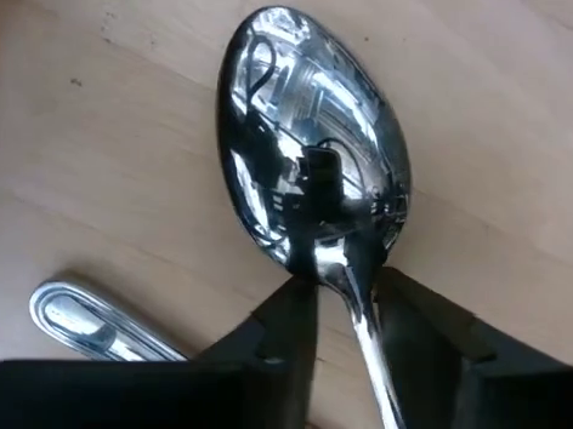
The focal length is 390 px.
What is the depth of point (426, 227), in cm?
10.4
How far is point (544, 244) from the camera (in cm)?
10.6
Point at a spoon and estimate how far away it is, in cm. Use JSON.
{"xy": [315, 155], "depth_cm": 8.6}
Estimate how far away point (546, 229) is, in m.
0.10
